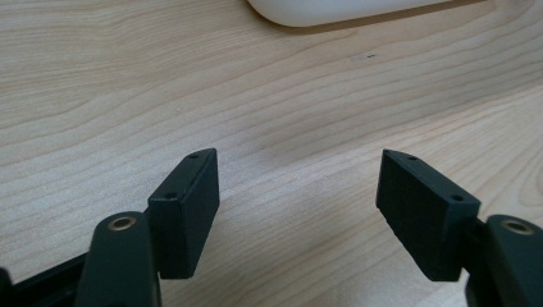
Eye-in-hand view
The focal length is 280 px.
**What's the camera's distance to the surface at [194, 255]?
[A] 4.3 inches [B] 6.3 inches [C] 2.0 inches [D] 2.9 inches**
D

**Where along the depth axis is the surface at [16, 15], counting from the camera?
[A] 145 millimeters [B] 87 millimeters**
A

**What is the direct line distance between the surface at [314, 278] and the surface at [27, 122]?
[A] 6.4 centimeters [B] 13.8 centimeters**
B

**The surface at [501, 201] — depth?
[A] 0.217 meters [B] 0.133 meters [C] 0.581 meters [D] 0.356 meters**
B

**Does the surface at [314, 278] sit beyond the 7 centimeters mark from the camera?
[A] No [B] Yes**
B

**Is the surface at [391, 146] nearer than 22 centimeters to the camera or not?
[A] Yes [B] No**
A

